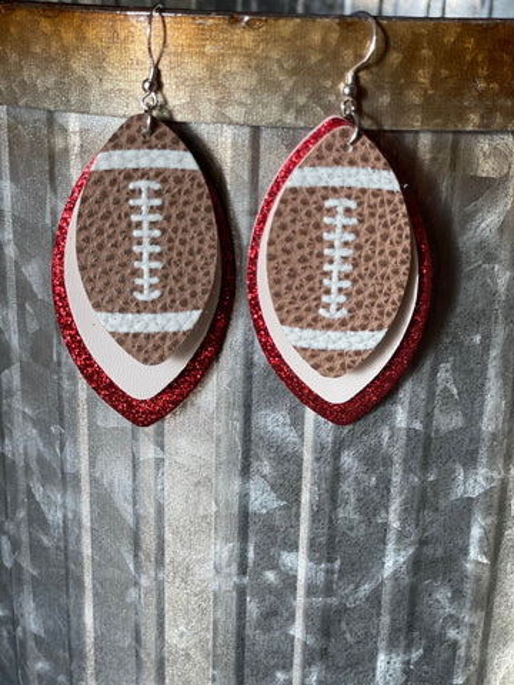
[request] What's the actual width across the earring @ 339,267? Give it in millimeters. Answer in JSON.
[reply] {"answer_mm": 33}
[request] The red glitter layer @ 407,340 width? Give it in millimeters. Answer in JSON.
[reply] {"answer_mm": 34}
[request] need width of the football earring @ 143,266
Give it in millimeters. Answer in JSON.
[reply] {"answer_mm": 33}
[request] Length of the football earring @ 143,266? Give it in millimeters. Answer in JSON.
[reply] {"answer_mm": 77}
